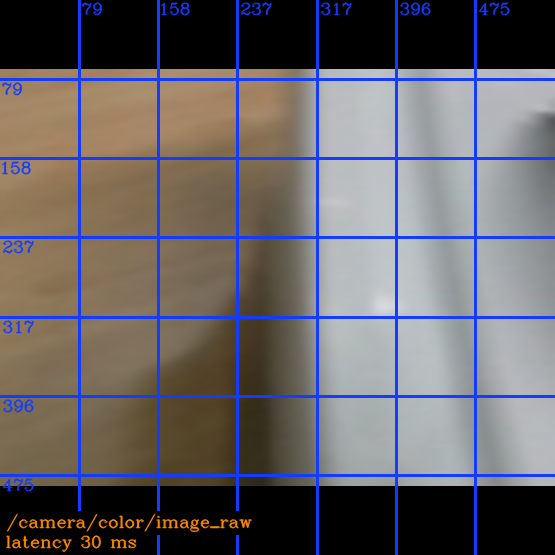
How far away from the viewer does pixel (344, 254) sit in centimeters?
16.7 cm
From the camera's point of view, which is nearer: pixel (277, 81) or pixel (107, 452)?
pixel (107, 452)
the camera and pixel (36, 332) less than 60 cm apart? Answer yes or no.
yes
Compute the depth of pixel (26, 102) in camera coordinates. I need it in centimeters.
34.9 cm
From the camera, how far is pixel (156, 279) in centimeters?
31.4 cm
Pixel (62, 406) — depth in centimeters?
26.6 cm
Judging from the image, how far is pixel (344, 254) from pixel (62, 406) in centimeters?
14.3 cm
